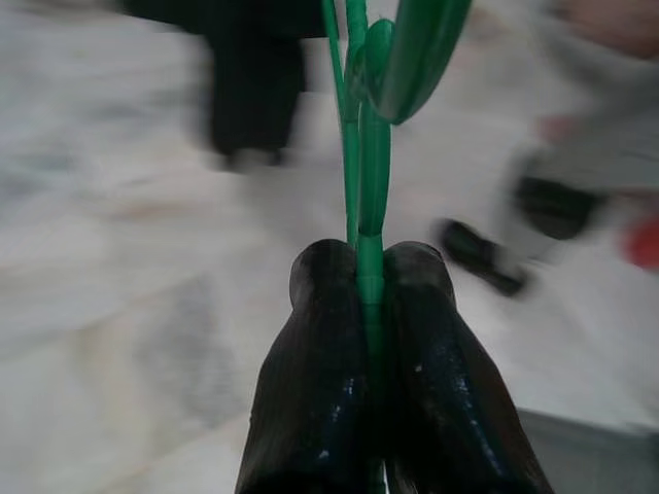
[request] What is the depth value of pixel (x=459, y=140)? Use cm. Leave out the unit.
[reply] 78.9
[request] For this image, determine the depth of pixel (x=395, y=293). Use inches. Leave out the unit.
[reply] 2.9
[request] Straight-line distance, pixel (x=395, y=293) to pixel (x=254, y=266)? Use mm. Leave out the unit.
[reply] 694
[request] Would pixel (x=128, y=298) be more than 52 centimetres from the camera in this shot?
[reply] Yes.
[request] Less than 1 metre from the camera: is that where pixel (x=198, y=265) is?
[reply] Yes.
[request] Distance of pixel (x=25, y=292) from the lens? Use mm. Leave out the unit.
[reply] 725
